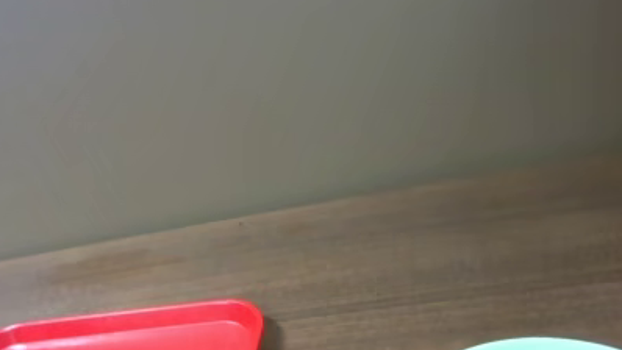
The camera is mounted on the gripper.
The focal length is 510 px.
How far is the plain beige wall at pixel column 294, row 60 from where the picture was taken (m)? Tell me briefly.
Maybe 0.591 m.
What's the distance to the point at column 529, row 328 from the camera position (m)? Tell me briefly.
Roughly 0.354 m from the viewpoint.
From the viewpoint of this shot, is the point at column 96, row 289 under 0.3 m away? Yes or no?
no
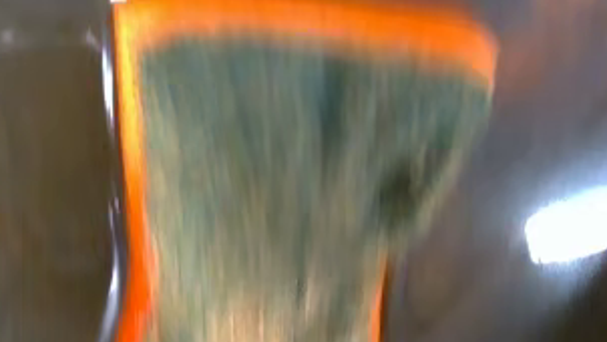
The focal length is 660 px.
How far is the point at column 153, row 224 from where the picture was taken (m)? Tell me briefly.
Maybe 0.096 m.
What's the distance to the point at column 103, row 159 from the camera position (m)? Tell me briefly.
Roughly 0.110 m from the viewpoint.
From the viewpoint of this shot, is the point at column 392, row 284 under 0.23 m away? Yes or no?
yes
